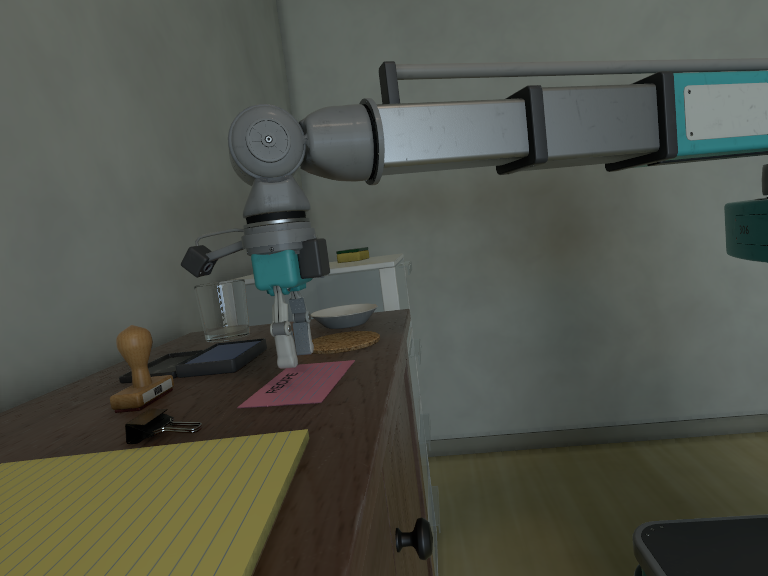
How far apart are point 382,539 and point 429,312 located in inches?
61.66

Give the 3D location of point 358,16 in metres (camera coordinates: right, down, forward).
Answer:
(-0.098, -1.041, 1.794)

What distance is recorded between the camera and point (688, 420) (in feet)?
6.071

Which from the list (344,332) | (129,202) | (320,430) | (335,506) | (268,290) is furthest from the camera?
(129,202)

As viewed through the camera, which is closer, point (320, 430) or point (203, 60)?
point (320, 430)

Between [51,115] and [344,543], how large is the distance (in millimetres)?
690

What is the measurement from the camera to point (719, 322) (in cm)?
180.4

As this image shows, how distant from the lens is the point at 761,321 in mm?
1789

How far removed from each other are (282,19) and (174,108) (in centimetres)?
110.6

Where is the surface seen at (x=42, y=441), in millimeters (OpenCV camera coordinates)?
(-283, 127, 388)

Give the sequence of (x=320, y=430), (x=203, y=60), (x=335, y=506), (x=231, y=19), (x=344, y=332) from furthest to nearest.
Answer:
1. (x=231, y=19)
2. (x=203, y=60)
3. (x=344, y=332)
4. (x=320, y=430)
5. (x=335, y=506)

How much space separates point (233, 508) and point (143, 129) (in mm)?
800

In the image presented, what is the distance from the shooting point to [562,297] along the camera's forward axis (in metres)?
1.847

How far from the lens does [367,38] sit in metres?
1.801

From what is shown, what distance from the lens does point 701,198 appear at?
1758mm

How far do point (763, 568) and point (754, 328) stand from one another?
4.164 feet

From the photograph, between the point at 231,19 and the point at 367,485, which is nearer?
the point at 367,485

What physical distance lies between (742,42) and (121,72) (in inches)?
79.44

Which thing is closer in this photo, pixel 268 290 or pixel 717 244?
pixel 268 290

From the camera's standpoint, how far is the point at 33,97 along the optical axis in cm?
60.0

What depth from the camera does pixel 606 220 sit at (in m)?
1.798

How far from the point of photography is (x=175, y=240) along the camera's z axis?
2.945 feet

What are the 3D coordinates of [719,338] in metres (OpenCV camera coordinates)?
(1.298, 0.195, 1.811)
